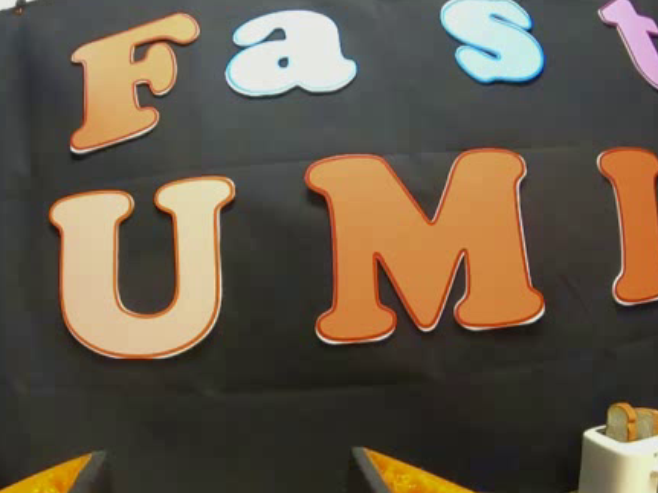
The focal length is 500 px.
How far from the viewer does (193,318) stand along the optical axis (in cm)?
71.5

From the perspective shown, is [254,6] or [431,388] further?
[254,6]

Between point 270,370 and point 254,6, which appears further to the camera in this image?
point 254,6

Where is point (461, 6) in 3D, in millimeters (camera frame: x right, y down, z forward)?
(333, -607, 966)

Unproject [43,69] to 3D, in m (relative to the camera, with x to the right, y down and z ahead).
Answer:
(-0.667, -0.499, 0.959)

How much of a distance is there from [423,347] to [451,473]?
0.250 meters

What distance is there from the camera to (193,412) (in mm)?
678

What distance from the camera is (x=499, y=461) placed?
2.314ft

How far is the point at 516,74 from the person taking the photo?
2.891ft

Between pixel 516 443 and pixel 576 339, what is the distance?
0.213 meters

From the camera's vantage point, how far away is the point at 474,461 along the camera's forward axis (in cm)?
70.2

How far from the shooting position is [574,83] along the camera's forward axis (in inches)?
34.23

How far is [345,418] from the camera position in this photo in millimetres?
692

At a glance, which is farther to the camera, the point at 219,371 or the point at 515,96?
the point at 515,96

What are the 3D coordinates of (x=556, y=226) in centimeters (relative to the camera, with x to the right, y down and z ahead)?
(39.6, -3.7, 77.8)

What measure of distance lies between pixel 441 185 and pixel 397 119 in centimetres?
16.7

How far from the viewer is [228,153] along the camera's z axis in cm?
82.7

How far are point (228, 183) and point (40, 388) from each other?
0.506 meters

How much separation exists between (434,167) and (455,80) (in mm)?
241

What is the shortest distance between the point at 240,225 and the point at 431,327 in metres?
0.349

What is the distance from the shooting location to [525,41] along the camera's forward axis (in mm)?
910
